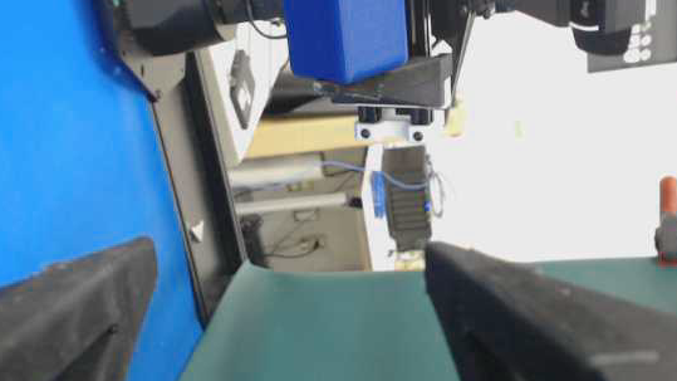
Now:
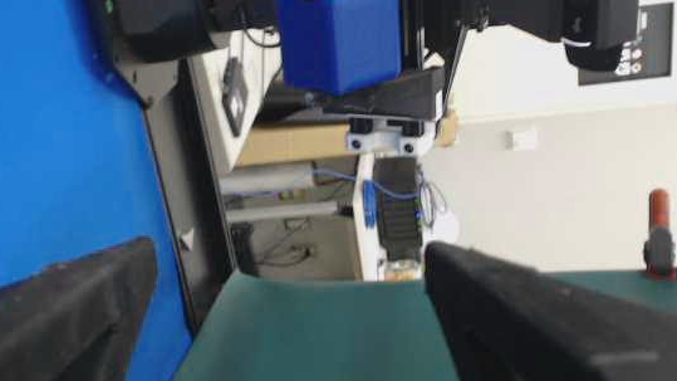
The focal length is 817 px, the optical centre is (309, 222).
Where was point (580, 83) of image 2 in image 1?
[590, 70]
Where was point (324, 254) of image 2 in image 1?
[334, 245]
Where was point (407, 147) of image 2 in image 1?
[416, 136]
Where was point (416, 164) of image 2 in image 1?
[425, 153]
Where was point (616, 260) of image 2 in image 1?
[626, 249]
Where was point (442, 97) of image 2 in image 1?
[450, 85]
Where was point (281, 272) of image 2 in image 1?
[291, 263]
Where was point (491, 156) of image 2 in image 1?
[500, 145]
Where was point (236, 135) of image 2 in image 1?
[244, 126]
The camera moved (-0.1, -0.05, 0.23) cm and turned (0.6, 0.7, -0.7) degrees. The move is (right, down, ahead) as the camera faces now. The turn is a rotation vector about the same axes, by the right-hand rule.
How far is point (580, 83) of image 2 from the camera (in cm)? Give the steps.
In image 1: (590, 70)
Lens distortion: small
With the camera's turn undone = (590, 70) rotated by (-0.6, -0.7, 0.7) degrees = (580, 83)
Parallax in x = 580 − 580 = 0 px, too small to triangulate
Estimated depth ≈ 278.7 cm
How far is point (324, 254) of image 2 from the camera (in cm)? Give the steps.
In image 1: (334, 245)
Lens distortion: small
With the camera's turn undone = (334, 245) rotated by (-0.6, -0.7, 0.7) degrees = (324, 254)
Parallax in x = 324 − 324 = 0 px, too small to triangulate
Estimated depth ≈ 293.7 cm
